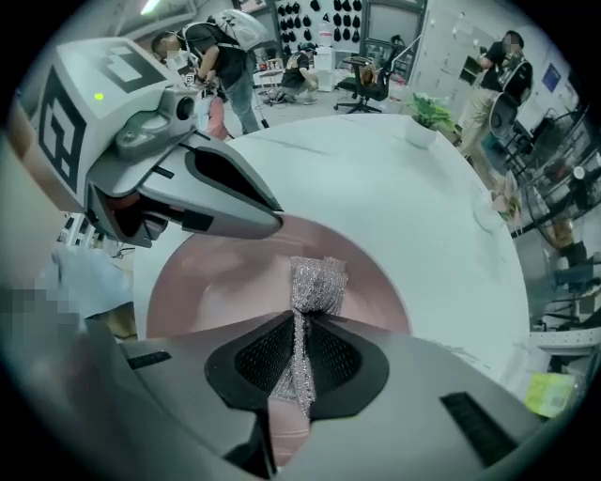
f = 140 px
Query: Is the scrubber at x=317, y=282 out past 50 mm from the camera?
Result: yes
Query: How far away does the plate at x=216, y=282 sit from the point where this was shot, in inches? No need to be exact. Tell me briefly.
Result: The distance between the lens and the plate at x=216, y=282 is 5 in.
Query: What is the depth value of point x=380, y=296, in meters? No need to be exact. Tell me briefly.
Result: The depth of point x=380, y=296 is 0.10 m.
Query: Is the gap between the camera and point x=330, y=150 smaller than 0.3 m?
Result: yes
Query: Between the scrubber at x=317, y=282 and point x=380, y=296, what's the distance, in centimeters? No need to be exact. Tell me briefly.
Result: The actual distance between the scrubber at x=317, y=282 and point x=380, y=296 is close to 5 cm.
